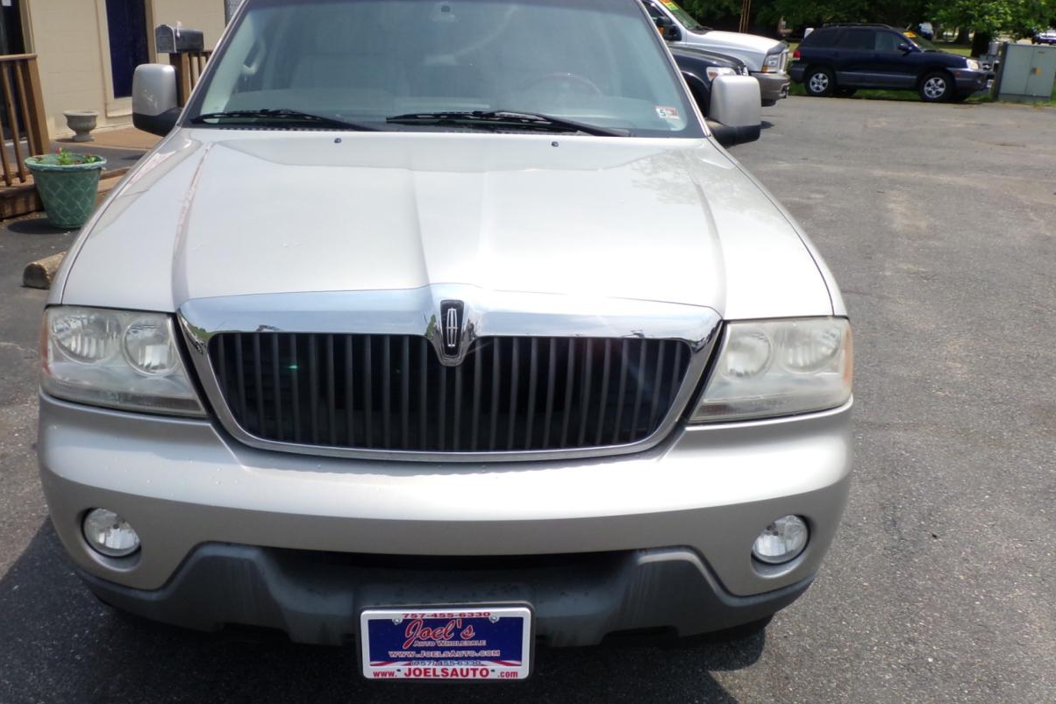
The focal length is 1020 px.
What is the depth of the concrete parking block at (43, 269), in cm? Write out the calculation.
Edges: (23, 285), (63, 252)
Physical size ≈ 31.5 cm
Size in the image = sqrt((63 - 23)^2 + (285 - 252)^2) = 52 px
Distance = focal length * physical size / size in the image = 1020 * 31.5 / 52 = 617.9 cm
